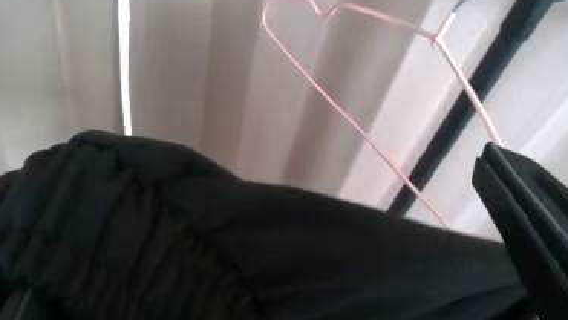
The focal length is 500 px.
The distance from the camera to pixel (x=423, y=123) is 77.2 cm.
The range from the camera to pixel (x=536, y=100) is 71.1 cm.
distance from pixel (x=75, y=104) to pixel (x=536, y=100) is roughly 75.4 cm
